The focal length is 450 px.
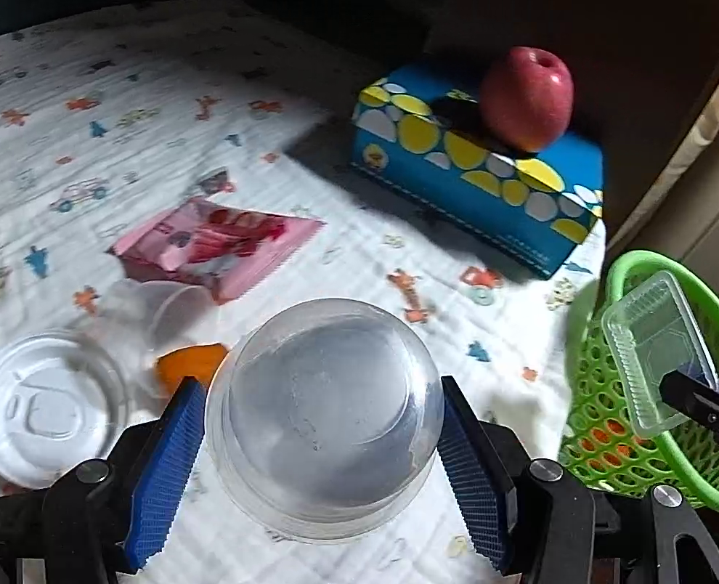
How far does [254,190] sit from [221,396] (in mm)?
274

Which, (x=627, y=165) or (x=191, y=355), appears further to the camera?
(x=627, y=165)

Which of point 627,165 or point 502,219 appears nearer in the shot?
point 502,219

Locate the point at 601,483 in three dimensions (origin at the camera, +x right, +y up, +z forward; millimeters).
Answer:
(205, -160, 310)

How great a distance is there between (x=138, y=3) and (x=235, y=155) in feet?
1.39

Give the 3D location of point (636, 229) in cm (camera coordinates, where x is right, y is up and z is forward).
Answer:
(64.6, 13.4, 88.6)

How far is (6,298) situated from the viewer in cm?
23.2

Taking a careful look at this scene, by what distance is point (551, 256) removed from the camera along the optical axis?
368 mm

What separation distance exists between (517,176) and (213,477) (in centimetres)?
30.0

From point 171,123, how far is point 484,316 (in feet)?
1.11

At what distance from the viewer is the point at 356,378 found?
115 millimetres

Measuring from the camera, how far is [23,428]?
0.618ft

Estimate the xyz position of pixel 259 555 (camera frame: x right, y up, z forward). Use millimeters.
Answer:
(-48, -136, 197)

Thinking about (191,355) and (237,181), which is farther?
(237,181)

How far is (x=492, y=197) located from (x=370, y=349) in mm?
277

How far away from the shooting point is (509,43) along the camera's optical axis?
40.9cm

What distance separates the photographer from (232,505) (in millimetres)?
210

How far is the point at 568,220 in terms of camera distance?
33.2 centimetres

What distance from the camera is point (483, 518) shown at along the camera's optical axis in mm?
82

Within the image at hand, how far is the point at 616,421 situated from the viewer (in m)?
0.30

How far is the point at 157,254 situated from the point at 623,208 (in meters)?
0.48

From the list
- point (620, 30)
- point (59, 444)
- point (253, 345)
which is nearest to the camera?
point (253, 345)

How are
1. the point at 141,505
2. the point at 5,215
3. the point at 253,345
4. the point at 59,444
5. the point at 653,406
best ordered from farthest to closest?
the point at 5,215 → the point at 653,406 → the point at 59,444 → the point at 253,345 → the point at 141,505
